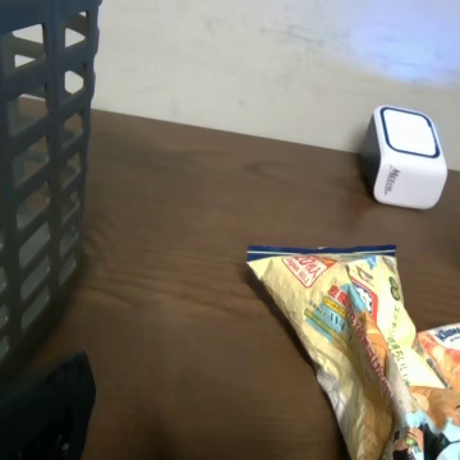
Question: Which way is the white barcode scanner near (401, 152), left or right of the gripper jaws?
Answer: Right, that's it.

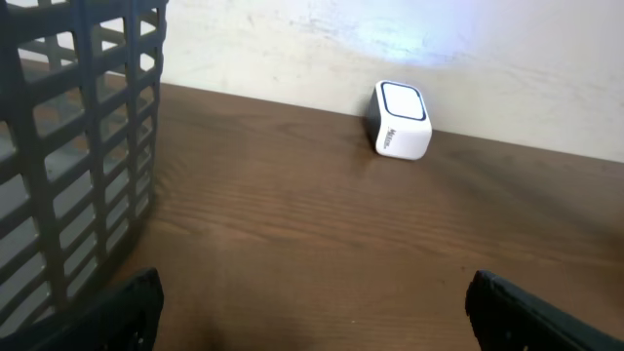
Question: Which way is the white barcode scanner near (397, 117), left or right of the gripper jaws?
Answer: Right, that's it.

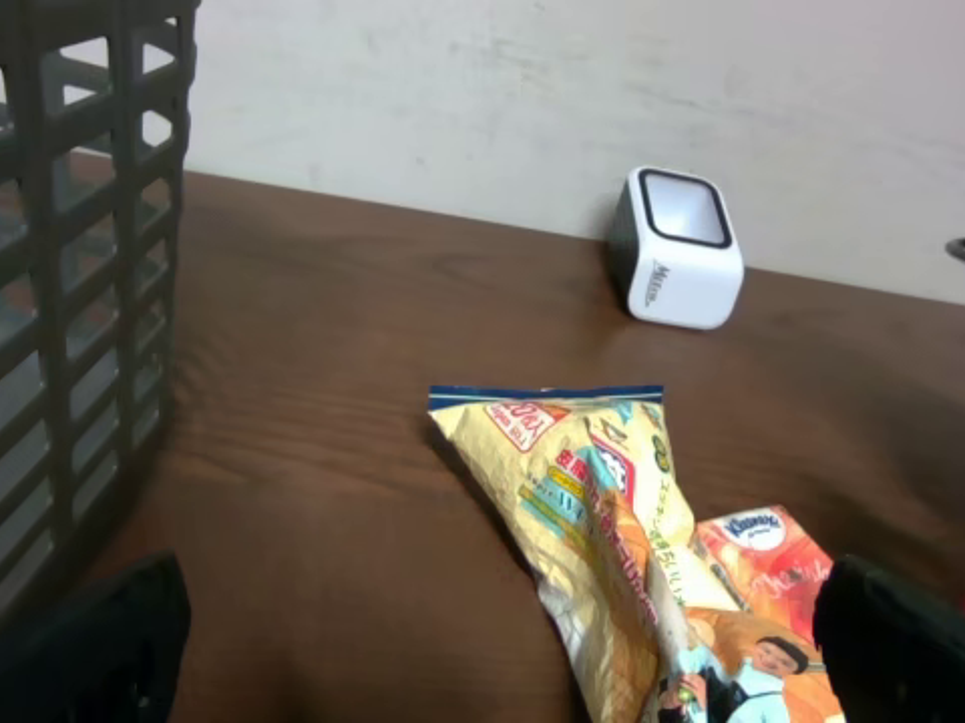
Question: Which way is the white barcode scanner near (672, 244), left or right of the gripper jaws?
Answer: Right, that's it.

